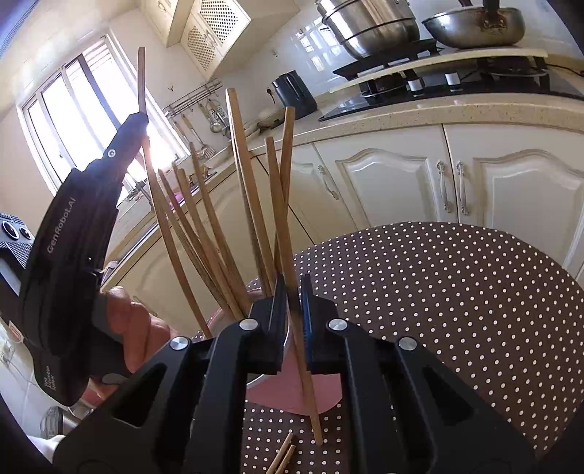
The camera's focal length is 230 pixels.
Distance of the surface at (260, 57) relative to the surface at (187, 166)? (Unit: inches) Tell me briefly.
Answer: Approximately 35.2 inches.
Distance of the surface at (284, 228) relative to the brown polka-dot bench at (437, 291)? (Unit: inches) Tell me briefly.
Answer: ~7.2 inches
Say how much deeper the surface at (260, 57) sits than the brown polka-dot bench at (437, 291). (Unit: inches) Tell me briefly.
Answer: Just about 40.3 inches.
